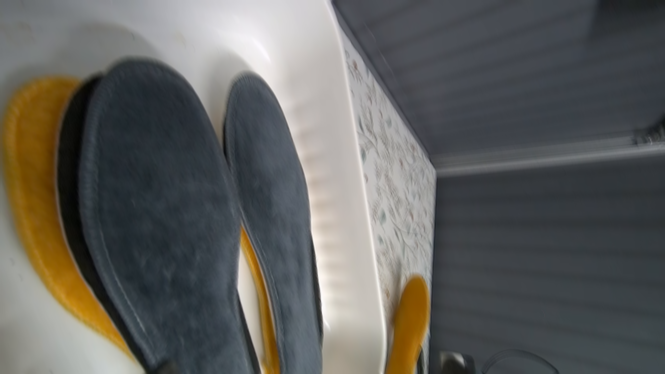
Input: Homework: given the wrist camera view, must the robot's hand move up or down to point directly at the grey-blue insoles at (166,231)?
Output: Camera frame says up.
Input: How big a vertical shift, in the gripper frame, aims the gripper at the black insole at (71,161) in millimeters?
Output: About 57 millimeters up.
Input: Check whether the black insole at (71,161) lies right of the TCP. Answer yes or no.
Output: no
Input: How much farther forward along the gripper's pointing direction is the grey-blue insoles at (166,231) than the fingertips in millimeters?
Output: It's 63 millimeters.
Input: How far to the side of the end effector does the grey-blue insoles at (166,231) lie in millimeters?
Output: From here, 75 millimeters left.
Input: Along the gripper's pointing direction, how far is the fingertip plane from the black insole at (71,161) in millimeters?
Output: It's 57 millimeters.
